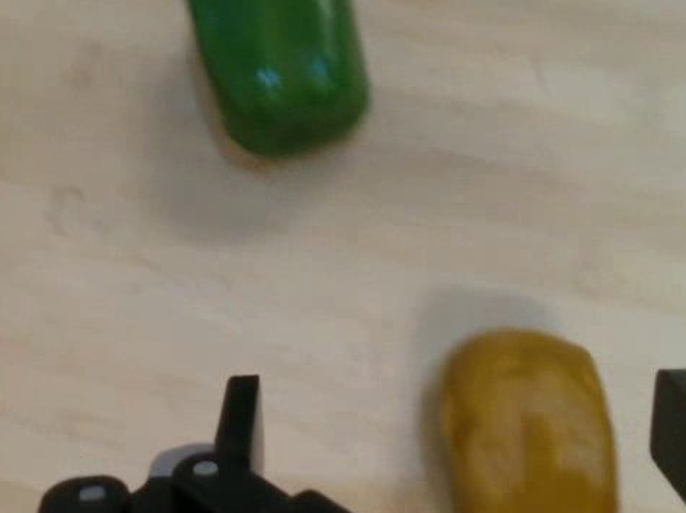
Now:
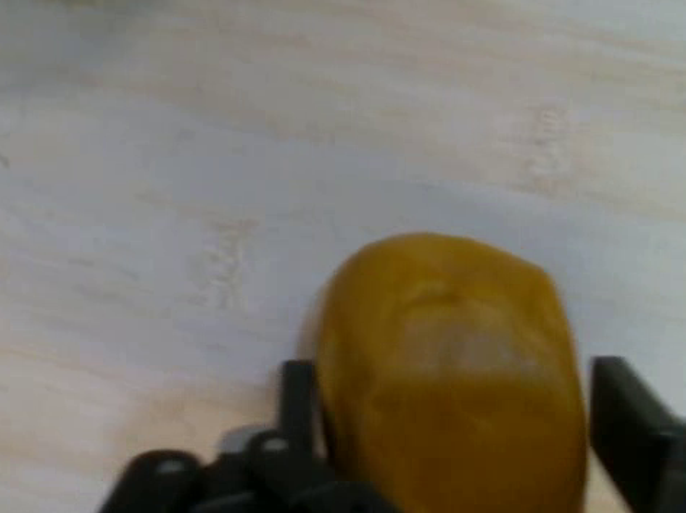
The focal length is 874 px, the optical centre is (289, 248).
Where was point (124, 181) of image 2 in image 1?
[305, 296]
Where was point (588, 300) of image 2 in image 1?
[626, 377]
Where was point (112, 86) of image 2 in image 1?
[296, 233]
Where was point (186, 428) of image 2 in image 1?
[352, 463]
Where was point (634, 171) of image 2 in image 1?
[656, 288]
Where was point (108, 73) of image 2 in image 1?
[293, 224]
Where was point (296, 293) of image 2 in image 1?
[423, 371]
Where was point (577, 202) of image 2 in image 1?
[617, 309]
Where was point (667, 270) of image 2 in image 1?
[682, 356]
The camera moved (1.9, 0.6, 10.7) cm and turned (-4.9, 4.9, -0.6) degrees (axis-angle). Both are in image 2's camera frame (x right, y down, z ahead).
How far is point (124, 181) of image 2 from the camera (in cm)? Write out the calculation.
Match in image 1: (305, 296)
Lens distortion: small
Without the rotation = (305, 296) rotated by (4.9, -4.9, 0.6) degrees = (230, 221)
Parallax in x = 230 − 124 = 106 px
Pixels from centre = 230 − 289 = -59 px
Depth = (focal length × move right − pixels from centre × move ahead) ÷ parallax = (874 × 1.9 − (-59) × 10.7) ÷ 106 = (1660.6 − (-631.3)) ÷ 106 = 2291.9 ÷ 106 = 21.6 cm
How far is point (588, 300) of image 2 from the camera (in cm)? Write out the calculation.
Match in image 1: (626, 377)
Lens distortion: small
Without the rotation = (626, 377) rotated by (4.9, -4.9, 0.6) degrees = (539, 302)
Parallax in x = 539 − 588 = -49 px
Pixels from centre = 539 − 289 = 250 px
Depth = (focal length × move right − pixels from centre × move ahead) ÷ parallax = (874 × 1.9 − 250 × 10.7) ÷ (-49) = (1660.6 − 2675) ÷ (-49) = -1014.4 ÷ (-49) = 20.7 cm
